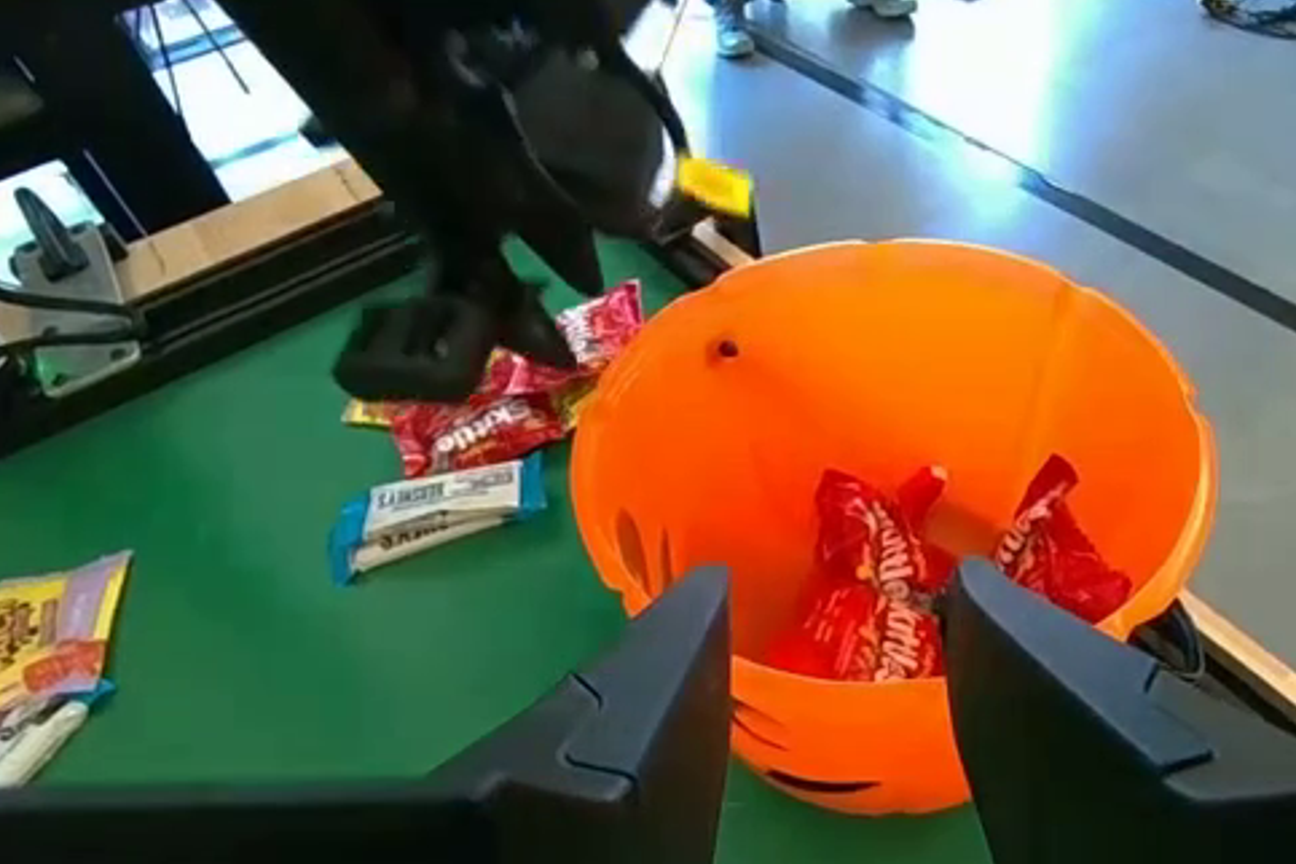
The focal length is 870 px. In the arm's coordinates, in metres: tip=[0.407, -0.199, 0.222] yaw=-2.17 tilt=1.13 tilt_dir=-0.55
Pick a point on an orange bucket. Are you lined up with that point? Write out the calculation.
Orange bucket: at (870, 358)
Going straight down, the gripper lands: below the image
Gap right in the image ≈ 0.017 m
Gap up in the image ≈ 0.193 m
Image right, in the arm's axes = (cos(yaw), sin(yaw)) = (cos(-2.17), sin(-2.17)) = (-0.564, -0.826)
Image up, in the arm's axes = (-sin(yaw), cos(yaw)) = (0.826, -0.564)
Move = gap right * image right + gap up * image up = 0.017 * (-0.564, -0.826) + 0.193 * (0.826, -0.564) = (0.150, -0.123) m
Target = tip + move = (0.407, -0.199) + (0.150, -0.123) = (0.557, -0.322) m
Distance to move = sqrt(0.150^2 + (-0.123)^2) = 0.194 m
Lined up (within 0.02 m)? 0.194 >= 0.02, so no
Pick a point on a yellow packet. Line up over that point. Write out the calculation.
Yellow packet: at (17, 631)
Going straight down, the gripper lands: below the image
Gap right in the image ≈ -0.366 m
Gap up in the image ≈ 0.145 m
Image right, in the arm's axes = (cos(yaw), sin(yaw)) = (cos(-2.17), sin(-2.17)) = (-0.564, -0.826)
Image up, in the arm's axes = (-sin(yaw), cos(yaw)) = (0.826, -0.564)
Move = gap right * image right + gap up * image up = -0.366 * (-0.564, -0.826) + 0.145 * (0.826, -0.564) = (0.326, 0.221) m
Target = tip + move = (0.407, -0.199) + (0.326, 0.221) = (0.733, 0.022) m
Distance to move = sqrt(0.326^2 + 0.221^2) = 0.394 m
Already lined up (within 0.02 m)? 0.394 >= 0.02, so no
